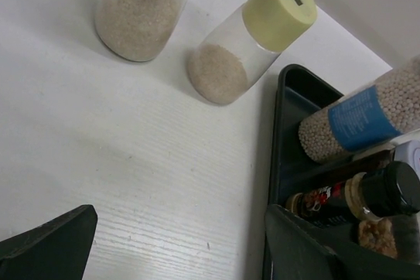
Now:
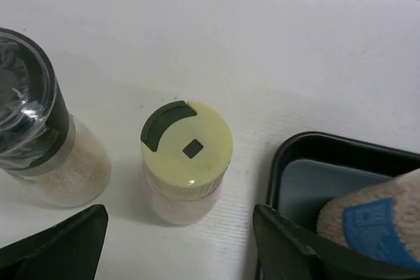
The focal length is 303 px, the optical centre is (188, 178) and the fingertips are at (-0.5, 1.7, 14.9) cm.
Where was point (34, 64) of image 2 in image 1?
out of view
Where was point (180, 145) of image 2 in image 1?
out of view
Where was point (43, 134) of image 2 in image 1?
out of view
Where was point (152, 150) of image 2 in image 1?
out of view
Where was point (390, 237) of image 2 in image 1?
[373, 108]
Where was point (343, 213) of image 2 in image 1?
[329, 111]
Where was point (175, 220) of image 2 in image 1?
[218, 93]
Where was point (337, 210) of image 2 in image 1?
[322, 112]
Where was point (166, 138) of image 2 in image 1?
out of view
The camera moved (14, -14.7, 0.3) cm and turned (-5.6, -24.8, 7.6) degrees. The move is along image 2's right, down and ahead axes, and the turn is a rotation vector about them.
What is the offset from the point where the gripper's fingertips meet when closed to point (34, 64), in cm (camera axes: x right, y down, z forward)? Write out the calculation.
In image 1: out of view, so can't triangulate
Depth: about 13.0 cm
Right of the camera = (x - centre x) * depth / focal length = (34 - 188) * 13.0 / 303 = -6.6 cm
Down from the camera = (y - centre y) * depth / focal length = (64 - 178) * 13.0 / 303 = -4.9 cm
From the fingertips = (right, down, depth) - fingertips = (-6.6, -4.9, 13.0) - (-0.5, 1.7, 14.9) = (-6.1, -6.6, -1.9) cm
Between the fingers? no
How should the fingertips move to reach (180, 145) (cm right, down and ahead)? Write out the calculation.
In image 1: out of view, so can't triangulate
Depth: about 15.0 cm
Right of the camera = (x - centre x) * depth / focal length = (180 - 188) * 15.0 / 303 = -0.4 cm
Down from the camera = (y - centre y) * depth / focal length = (145 - 178) * 15.0 / 303 = -1.6 cm
From the fingertips = (right, down, depth) - fingertips = (-0.4, -1.6, 15.0) - (-0.5, 1.7, 14.9) = (0.1, -3.3, 0.1) cm
Between the fingers? no
